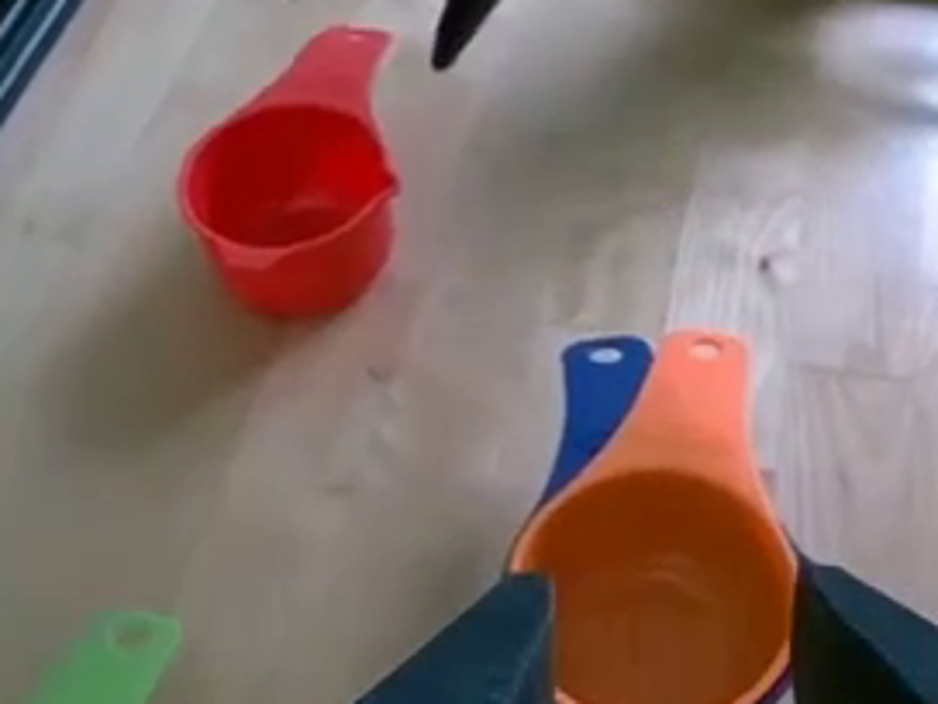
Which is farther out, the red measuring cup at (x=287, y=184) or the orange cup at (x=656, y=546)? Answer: the red measuring cup
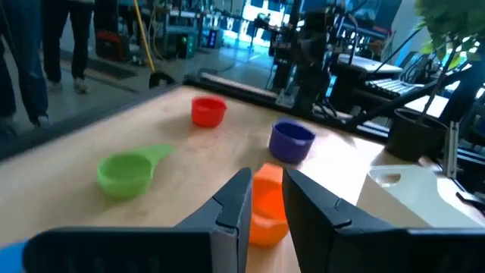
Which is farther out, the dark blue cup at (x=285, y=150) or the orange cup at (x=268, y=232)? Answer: the dark blue cup
